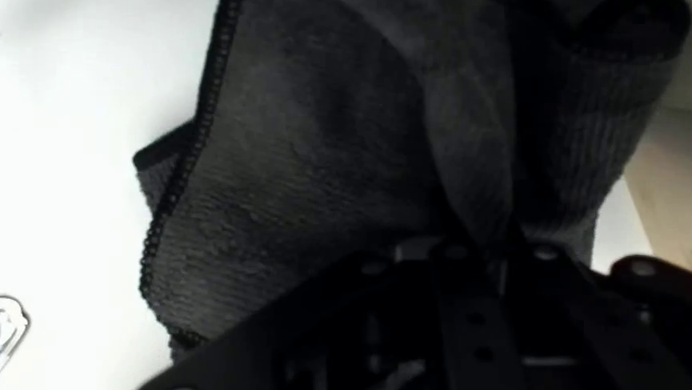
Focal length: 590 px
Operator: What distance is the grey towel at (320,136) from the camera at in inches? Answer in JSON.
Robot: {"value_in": 5.3}
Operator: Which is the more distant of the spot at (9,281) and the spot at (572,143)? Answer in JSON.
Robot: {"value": "spot at (9,281)"}
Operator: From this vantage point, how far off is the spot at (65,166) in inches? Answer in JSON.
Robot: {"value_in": 7.8}
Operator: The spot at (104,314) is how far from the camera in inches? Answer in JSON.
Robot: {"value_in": 8.5}
